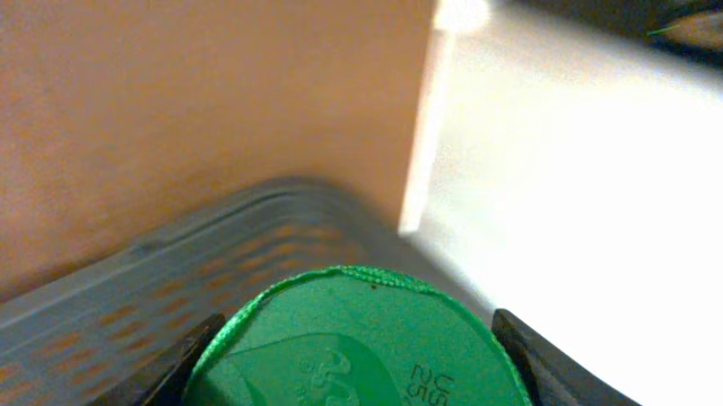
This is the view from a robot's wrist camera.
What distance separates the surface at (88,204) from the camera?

29.3 cm

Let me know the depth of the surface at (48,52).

23.3 cm

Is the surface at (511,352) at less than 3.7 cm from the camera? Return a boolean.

False

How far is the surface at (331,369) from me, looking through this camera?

7.0 cm

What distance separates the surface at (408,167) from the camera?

56.0 cm

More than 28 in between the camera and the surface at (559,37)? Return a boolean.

False

